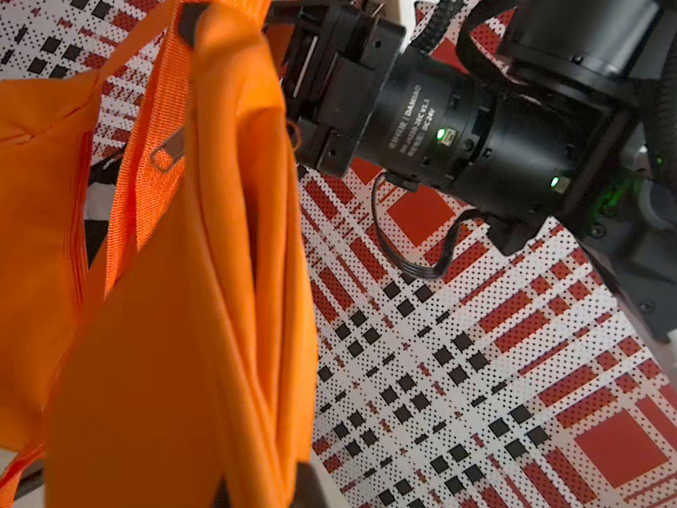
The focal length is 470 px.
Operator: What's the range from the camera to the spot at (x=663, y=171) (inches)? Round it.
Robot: 9 in
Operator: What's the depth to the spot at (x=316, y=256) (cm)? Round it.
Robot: 76 cm
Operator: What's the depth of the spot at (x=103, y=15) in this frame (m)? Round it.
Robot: 0.54 m
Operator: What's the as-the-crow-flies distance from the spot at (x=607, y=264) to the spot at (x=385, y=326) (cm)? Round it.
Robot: 51 cm
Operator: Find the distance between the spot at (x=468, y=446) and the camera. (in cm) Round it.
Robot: 72 cm
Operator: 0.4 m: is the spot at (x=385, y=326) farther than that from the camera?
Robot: Yes
